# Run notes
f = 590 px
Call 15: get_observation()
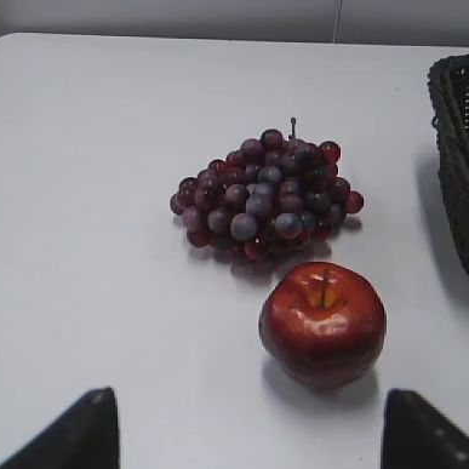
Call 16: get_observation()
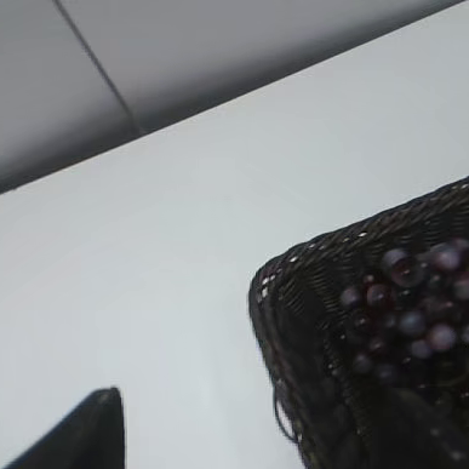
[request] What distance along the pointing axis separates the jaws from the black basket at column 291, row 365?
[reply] 21 centimeters
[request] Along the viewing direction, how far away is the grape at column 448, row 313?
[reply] 38 centimeters
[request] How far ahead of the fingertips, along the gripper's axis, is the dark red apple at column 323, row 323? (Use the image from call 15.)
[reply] 19 centimeters
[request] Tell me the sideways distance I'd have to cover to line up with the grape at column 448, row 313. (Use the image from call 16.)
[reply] 13 centimeters right
